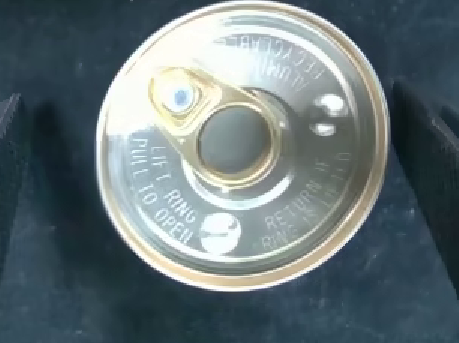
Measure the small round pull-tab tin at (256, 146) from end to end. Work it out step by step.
Real span ≈ 6.0 cm
Edges: (98, 146), (386, 146)
Apparent span = 386 - 98 = 288 px
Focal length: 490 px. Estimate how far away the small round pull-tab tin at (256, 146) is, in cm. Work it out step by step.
Depth = focal length × real span / apparent span = 490 × 6.0 / 288 = 10.2 cm
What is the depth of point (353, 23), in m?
0.138
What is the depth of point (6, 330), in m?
0.146
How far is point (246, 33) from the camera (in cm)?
9.7
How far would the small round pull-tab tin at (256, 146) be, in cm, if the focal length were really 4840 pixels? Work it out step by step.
Depth = focal length × real span / apparent span = 4840 × 6.0 / 288 = 100.8 cm
